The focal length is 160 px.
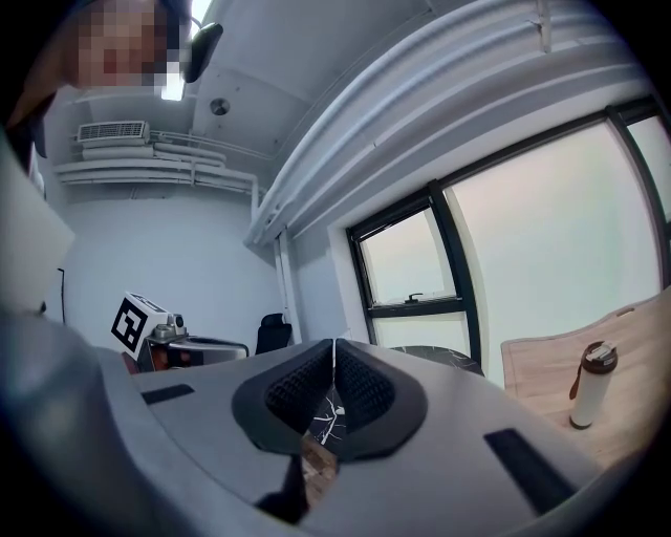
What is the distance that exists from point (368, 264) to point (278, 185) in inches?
42.57

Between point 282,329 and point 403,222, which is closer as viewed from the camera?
point 403,222

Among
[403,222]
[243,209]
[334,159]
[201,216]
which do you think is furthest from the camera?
[243,209]

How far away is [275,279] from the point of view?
206.6cm

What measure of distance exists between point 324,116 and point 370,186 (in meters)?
0.589

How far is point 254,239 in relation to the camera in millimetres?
1885

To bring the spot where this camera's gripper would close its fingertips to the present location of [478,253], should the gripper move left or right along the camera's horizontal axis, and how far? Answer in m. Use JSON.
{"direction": "right", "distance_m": 0.962}

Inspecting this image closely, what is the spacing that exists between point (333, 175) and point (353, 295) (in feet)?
3.409

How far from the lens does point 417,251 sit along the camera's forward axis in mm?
1212

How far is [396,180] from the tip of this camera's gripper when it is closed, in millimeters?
1115

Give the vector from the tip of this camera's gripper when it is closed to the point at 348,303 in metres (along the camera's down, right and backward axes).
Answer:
(0.297, 0.104, -1.296)

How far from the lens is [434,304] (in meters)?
1.074

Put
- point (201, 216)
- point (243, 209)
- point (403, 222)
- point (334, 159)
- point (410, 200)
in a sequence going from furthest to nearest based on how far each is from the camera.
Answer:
point (243, 209) > point (201, 216) > point (403, 222) > point (410, 200) > point (334, 159)

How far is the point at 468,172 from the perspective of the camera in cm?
82.3

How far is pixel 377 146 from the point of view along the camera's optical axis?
33.38 inches

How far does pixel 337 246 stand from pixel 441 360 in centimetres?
119.8

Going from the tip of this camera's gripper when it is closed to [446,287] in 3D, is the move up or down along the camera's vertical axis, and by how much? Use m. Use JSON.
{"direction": "down", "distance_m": 0.122}

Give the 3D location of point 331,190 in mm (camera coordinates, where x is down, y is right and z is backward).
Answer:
(-647, -52, -1302)

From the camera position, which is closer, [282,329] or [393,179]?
[393,179]

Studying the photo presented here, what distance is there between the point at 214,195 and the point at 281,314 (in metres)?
1.824

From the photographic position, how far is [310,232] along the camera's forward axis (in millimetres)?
1704

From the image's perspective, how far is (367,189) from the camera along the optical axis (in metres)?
1.131

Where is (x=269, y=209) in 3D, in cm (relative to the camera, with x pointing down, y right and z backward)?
(-49.9, -60.9, -131.9)

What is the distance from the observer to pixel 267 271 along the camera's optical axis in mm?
2039

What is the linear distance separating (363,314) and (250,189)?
203.1 centimetres

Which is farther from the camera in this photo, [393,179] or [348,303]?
[348,303]

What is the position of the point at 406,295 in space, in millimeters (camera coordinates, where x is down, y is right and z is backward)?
(266, 597, -1308)
